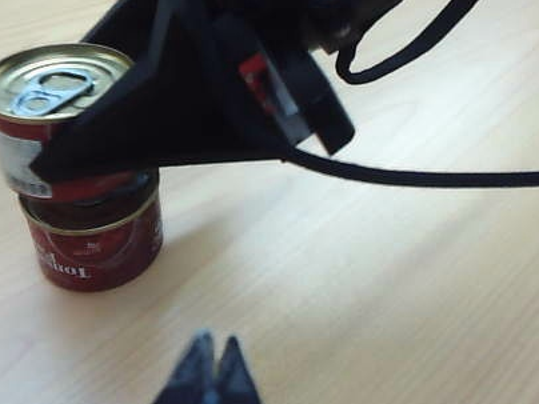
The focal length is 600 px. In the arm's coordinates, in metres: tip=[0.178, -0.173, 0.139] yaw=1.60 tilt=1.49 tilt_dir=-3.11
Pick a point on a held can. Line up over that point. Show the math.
Held can: pixel (52, 116)
Where the gripper would land: below the picture
Error right in the picture ≈ -0.066 m
Error up in the picture ≈ 0.108 m
Picture right, in the arm's axes = (cos(yaw), sin(yaw)) = (cos(1.60), sin(1.60)) = (-0.029, 1.000)
Picture up, in the arm's axes = (-sin(yaw), cos(yaw)) = (-1.000, -0.029)
Move = error right × picture right + error up × picture up = -0.066 × (-0.029, 1.000) + 0.108 × (-1.000, -0.029) = (-0.106, -0.069) m
Target = tip + move = (0.178, -0.173) + (-0.106, -0.069) = (0.072, -0.242) m
Length of the move = √((-0.106)² + (-0.069)²) = 0.126 m
Lined up before moving (within 0.02 m)? 0.126 ≥ 0.02, so no
